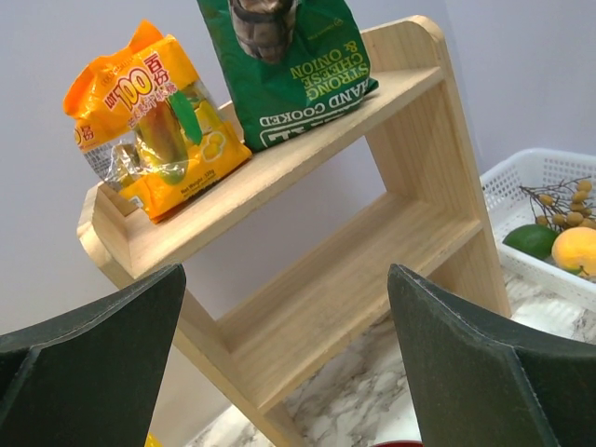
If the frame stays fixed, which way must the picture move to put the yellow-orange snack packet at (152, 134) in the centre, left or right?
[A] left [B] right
[B] right
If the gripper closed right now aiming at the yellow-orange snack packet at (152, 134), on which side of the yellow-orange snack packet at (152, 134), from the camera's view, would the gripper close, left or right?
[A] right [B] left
[A] right
